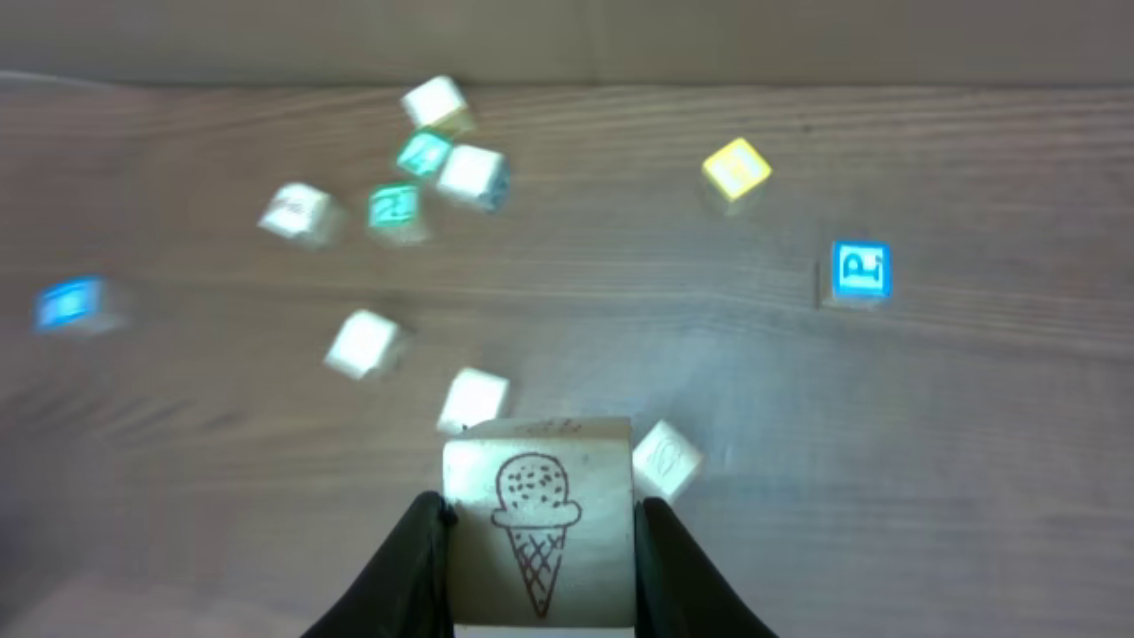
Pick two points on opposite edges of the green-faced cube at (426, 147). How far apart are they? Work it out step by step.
Physical size ≈ 3.3 cm
Endpoints: (413, 175), (435, 131)
Apparent size = √((435 − 413)² + (175 − 131)²) = 49 px
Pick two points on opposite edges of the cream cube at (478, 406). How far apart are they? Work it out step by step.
Physical size ≈ 3.2 cm
Endpoints: (448, 396), (498, 413)
Apparent size = √((498 − 448)² + (413 − 396)²) = 53 px
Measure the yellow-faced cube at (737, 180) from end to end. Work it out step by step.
Physical size ≈ 3.5 cm
Endpoints: (716, 153), (752, 199)
Apparent size = √((752 − 716)² + (199 − 153)²) = 58 px
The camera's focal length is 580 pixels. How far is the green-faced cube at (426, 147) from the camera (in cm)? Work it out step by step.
Distance = focal length × physical size ÷ apparent size = 580 × 3.3 ÷ 49 = 39.1 cm
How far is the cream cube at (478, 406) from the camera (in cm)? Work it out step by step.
Distance = focal length × physical size ÷ apparent size = 580 × 3.2 ÷ 53 = 35.0 cm
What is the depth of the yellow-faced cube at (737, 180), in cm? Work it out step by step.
Distance = focal length × physical size ÷ apparent size = 580 × 3.5 ÷ 58 = 35.0 cm
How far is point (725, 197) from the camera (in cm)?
34.3
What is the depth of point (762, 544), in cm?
31.5
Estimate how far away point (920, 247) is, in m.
0.337
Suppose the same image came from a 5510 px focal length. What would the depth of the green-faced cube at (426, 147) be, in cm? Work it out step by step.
Distance = focal length × physical size ÷ apparent size = 5510 × 3.3 ÷ 49 = 371.1 cm
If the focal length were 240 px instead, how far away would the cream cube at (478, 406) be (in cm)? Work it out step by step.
Distance = focal length × physical size ÷ apparent size = 240 × 3.2 ÷ 53 = 14.5 cm
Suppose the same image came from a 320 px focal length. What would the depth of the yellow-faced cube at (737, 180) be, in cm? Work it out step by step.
Distance = focal length × physical size ÷ apparent size = 320 × 3.5 ÷ 58 = 19.3 cm
